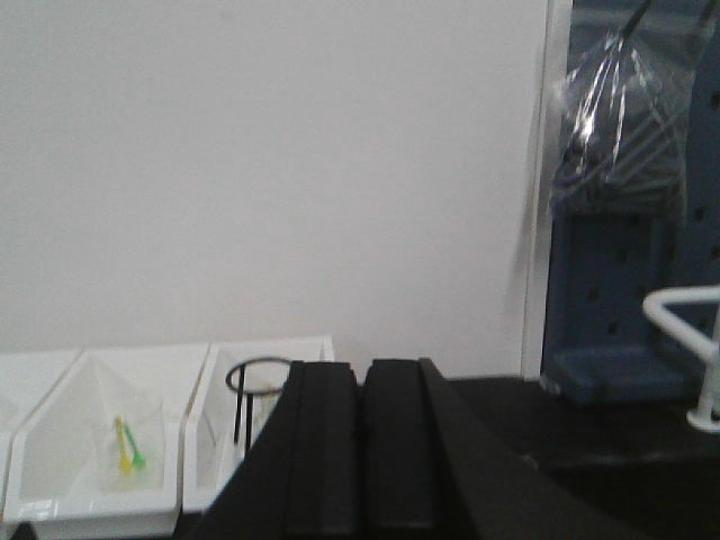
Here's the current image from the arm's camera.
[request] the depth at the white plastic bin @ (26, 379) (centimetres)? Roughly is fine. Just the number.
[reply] 72
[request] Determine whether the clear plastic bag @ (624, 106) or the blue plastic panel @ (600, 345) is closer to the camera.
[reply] clear plastic bag
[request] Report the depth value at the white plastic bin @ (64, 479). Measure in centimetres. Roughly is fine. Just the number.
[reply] 61
